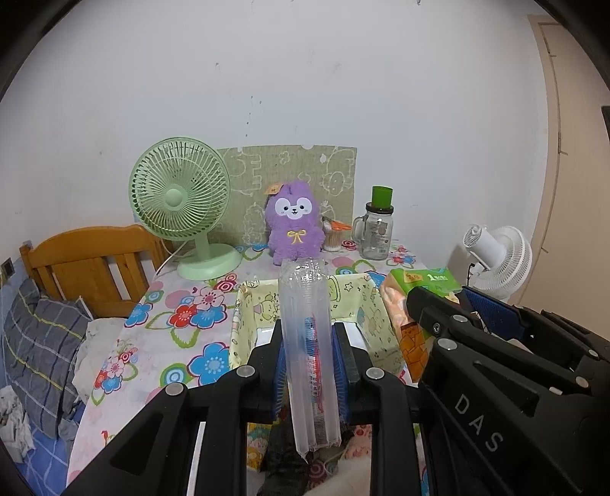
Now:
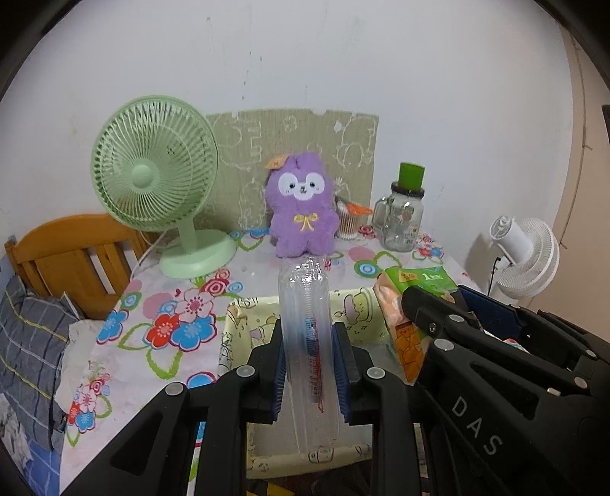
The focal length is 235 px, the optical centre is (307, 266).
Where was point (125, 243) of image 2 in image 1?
[144, 254]
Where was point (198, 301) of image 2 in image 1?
[212, 295]
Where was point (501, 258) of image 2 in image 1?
[476, 264]
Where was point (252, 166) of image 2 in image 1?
[253, 192]
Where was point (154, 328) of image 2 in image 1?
[176, 314]
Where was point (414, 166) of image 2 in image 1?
[384, 188]
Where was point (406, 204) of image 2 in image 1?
[379, 220]
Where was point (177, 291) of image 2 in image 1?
[194, 289]
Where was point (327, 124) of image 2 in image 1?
[314, 157]
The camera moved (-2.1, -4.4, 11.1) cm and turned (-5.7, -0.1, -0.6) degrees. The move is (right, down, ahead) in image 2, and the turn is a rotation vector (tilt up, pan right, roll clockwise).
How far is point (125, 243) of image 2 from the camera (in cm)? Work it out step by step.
Same point in image 1: (144, 254)
Lens distortion: too large to triangulate
Estimated depth ≈ 51.0 cm
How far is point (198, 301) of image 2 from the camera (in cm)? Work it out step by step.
Same point in image 1: (212, 295)
Lens distortion: too large to triangulate
Estimated depth ≈ 35.0 cm
